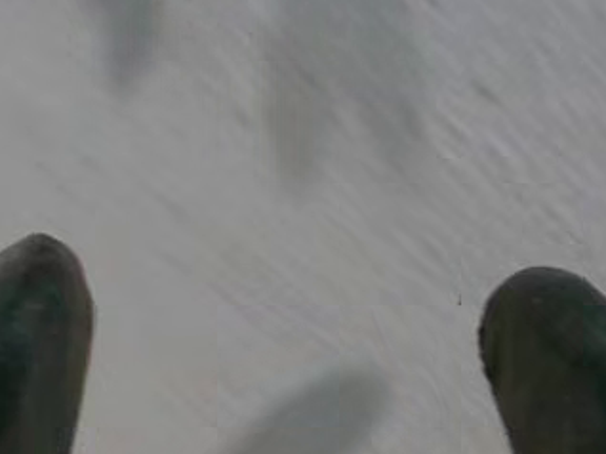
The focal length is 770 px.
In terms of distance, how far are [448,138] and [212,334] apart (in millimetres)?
76

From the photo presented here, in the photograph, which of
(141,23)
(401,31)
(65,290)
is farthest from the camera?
(141,23)

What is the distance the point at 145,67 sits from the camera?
0.545 feet

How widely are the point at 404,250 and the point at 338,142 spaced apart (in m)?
0.024

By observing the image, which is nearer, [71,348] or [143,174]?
[71,348]

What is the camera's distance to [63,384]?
83 mm

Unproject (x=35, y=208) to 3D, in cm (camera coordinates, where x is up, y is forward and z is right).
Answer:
(0.5, 20.2, -7.2)

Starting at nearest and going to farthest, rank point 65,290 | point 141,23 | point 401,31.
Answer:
point 65,290 < point 401,31 < point 141,23

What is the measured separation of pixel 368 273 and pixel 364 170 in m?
0.020

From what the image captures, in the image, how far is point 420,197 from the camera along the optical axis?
141 millimetres

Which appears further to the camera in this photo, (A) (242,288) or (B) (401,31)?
(A) (242,288)

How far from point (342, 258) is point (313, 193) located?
0.046 feet

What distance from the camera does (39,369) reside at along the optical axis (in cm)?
7.4

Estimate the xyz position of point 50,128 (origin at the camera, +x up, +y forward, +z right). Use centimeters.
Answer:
(2.5, 18.9, -6.3)

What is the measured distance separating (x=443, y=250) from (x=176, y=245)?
0.214 ft

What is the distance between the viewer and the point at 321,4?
140mm

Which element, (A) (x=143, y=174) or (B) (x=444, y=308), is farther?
(A) (x=143, y=174)

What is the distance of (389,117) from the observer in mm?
139

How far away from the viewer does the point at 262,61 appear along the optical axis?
0.491 ft

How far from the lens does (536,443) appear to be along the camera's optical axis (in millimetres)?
93

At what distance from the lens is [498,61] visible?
0.415ft

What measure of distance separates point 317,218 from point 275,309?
25 millimetres

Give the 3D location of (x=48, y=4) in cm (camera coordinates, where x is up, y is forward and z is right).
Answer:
(5.2, 17.7, -5.9)
